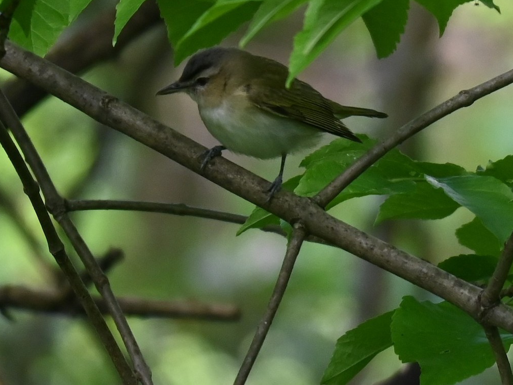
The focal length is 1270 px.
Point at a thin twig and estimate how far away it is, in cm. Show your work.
Position in the image: (171, 212)
Endpoints: (66, 199), (327, 241)
Span in pixels = √((327 - 66)² + (241 - 199)²) = 264 px
True span ≈ 11.3 cm
Depth = focal length × true span / span in pixels = 1270 × 11.3 / 264 = 54.4 cm
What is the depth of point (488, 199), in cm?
48.3
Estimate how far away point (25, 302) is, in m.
0.749
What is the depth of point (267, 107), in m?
0.760
